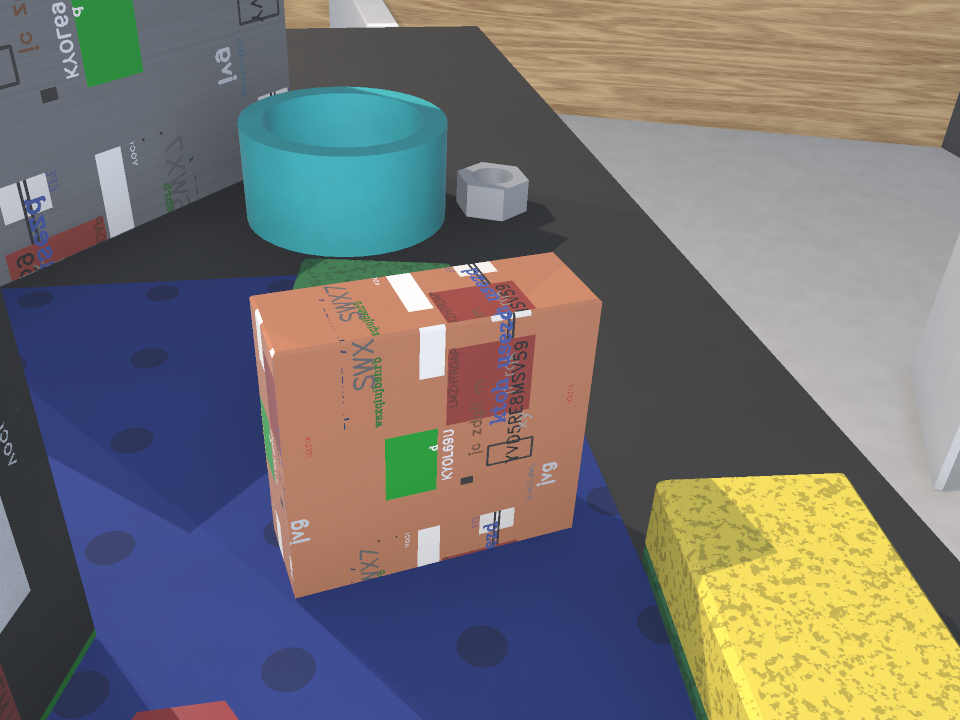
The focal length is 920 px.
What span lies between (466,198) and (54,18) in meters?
0.195

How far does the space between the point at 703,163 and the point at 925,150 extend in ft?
2.453

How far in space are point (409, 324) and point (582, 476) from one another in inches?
4.11

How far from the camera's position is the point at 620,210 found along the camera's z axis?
0.478 m

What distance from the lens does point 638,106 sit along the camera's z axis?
2.910 m

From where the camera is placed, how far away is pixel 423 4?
111.47 inches

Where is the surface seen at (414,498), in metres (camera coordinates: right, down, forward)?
(-0.018, 0.037, 0.247)

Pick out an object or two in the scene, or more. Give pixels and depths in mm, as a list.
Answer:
- nut (489, 195): 454 mm

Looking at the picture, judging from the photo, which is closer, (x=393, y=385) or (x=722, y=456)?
(x=393, y=385)

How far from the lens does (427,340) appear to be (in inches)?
8.68

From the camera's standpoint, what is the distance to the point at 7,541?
192 mm

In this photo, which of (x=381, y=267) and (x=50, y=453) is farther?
(x=381, y=267)

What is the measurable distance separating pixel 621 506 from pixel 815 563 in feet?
0.238

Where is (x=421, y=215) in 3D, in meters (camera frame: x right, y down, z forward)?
(-0.027, -0.067, 0.430)

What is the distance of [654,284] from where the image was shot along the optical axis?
41.2 cm

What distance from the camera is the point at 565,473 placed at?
0.866ft

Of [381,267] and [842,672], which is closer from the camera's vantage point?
[842,672]

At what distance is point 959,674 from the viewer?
201 mm
